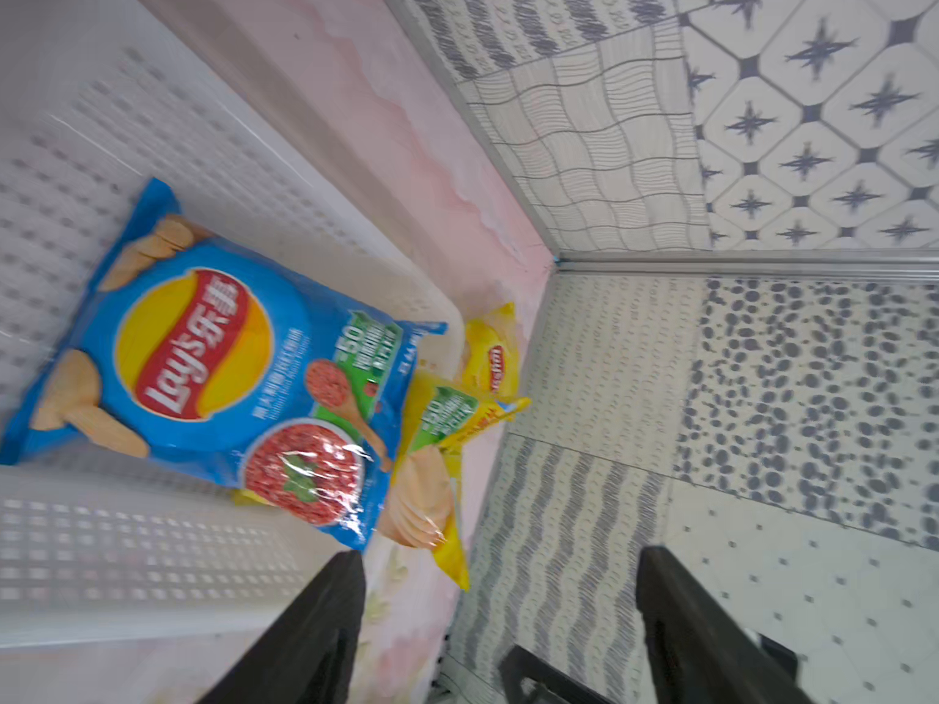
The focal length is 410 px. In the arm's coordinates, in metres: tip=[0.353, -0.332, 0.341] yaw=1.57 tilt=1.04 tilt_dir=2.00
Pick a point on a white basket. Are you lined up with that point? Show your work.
White basket: at (70, 103)
Going straight down, the gripper lands at: (133, 415)
Gap right in the picture ~ -0.003 m
Gap up in the picture ~ 0.161 m
Picture right, in the arm's axes = (cos(yaw), sin(yaw)) = (cos(1.57), sin(1.57)) = (0.001, 1.000)
Picture up, in the arm's axes = (-sin(yaw), cos(yaw)) = (-1.000, 0.001)
Move = gap right * picture right + gap up * picture up = -0.003 * (0.001, 1.000) + 0.161 * (-1.000, 0.001) = (-0.161, -0.003) m
Goal = tip + move = (0.353, -0.332) + (-0.161, -0.003) = (0.192, -0.335) m
Distance to move = sqrt((-0.161)**2 + (-0.003)**2) = 0.161 m
Lined up (within 0.02 m)? 0.161 >= 0.02, so no
